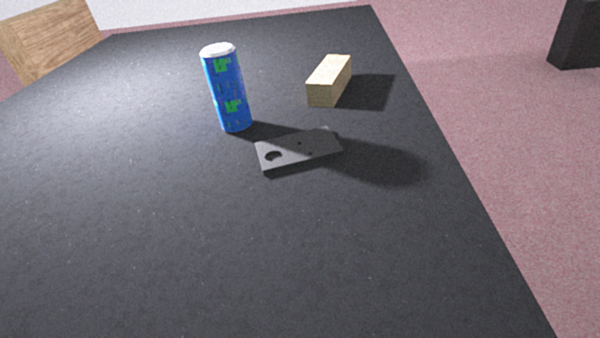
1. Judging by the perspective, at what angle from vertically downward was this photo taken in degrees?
52
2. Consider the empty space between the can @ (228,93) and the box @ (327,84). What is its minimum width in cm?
10.4
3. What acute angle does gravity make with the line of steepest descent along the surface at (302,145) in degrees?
89
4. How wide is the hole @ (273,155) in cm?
2.6
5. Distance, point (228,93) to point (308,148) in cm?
15.3
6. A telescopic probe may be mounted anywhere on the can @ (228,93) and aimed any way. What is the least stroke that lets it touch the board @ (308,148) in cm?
5.6
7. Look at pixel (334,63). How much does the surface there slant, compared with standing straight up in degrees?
90
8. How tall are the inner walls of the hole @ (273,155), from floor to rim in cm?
0.7
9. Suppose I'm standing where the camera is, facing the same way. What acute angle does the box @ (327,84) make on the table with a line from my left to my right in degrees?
70
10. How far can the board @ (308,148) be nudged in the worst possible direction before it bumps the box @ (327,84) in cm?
7.3
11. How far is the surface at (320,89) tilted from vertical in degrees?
0
